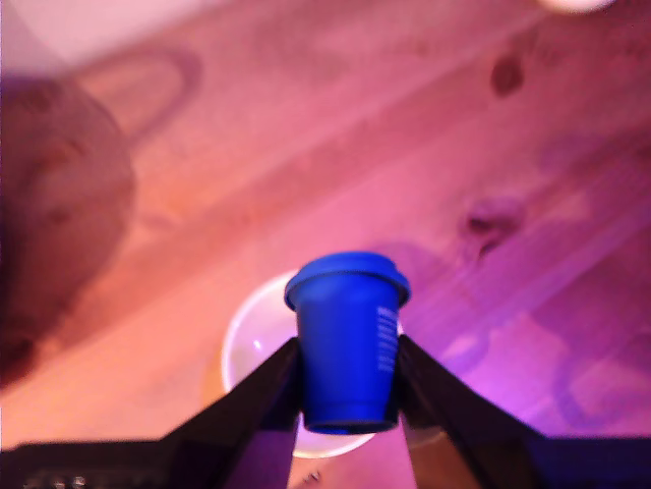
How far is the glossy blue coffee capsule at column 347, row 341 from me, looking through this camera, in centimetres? Approximately 10.8 cm
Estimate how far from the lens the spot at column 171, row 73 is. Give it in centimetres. Approximately 39.5 cm
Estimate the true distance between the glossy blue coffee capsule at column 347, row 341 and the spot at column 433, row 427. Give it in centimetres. Approximately 2.7 cm
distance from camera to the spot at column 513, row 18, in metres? Approximately 0.409 m
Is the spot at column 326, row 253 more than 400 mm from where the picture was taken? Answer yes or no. No
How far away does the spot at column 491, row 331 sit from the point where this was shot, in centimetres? Approximately 28.8 cm
